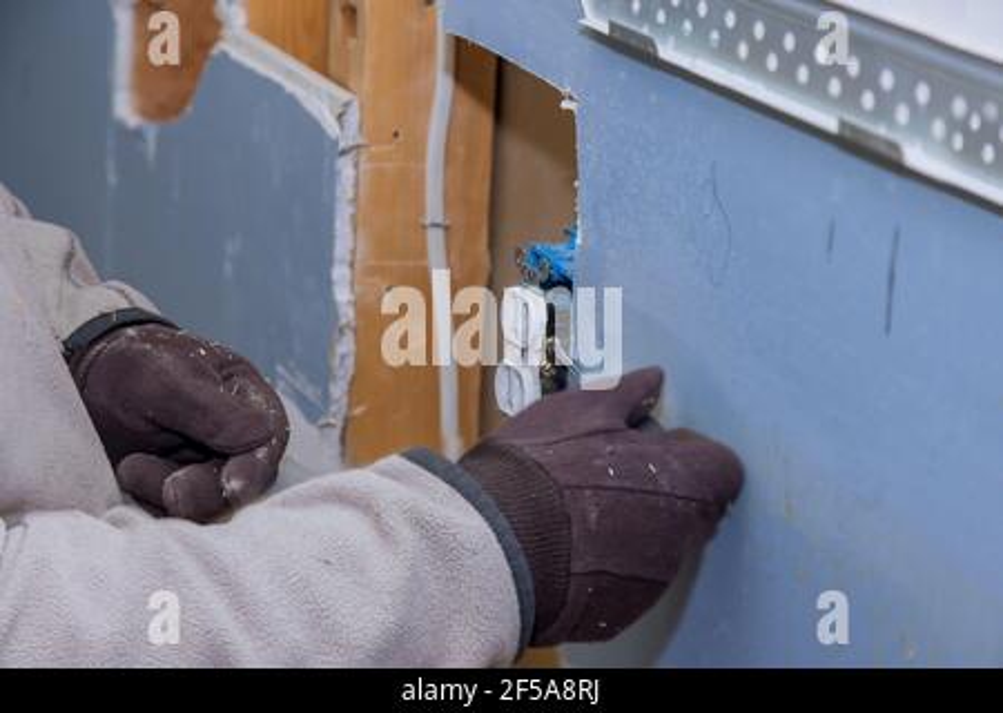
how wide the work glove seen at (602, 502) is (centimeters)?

12.9cm

